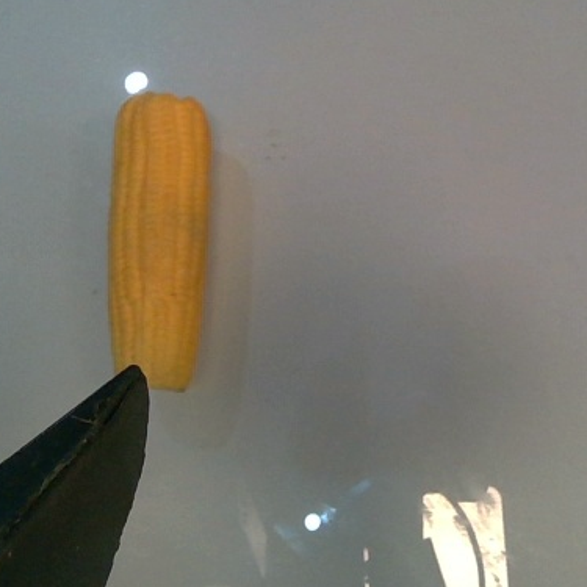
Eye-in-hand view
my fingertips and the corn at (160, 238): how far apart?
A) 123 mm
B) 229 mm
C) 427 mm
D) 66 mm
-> B) 229 mm
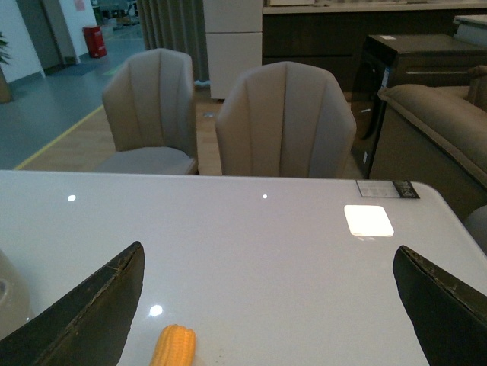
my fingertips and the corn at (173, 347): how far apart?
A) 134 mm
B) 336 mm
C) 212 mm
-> B) 336 mm
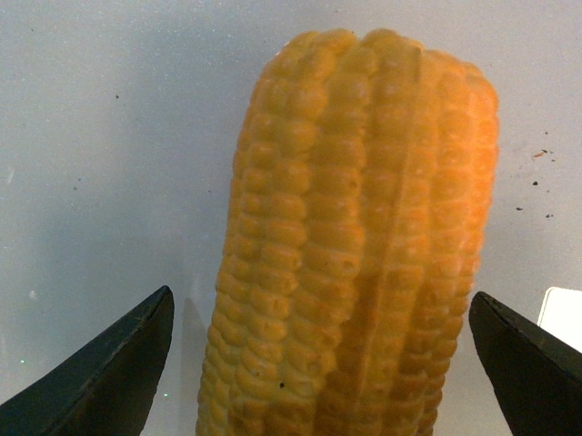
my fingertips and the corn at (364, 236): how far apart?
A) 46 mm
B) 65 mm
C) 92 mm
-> A) 46 mm
